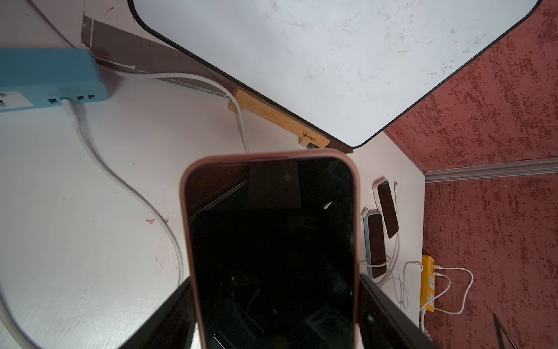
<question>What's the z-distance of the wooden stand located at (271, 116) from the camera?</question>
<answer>0.310 metres</answer>
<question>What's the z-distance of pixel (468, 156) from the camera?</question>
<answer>0.660 metres</answer>
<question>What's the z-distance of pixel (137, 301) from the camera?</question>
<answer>0.233 metres</answer>
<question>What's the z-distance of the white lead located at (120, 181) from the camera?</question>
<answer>0.235 metres</answer>
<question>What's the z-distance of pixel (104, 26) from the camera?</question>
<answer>0.233 metres</answer>
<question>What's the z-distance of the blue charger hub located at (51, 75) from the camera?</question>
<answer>0.180 metres</answer>
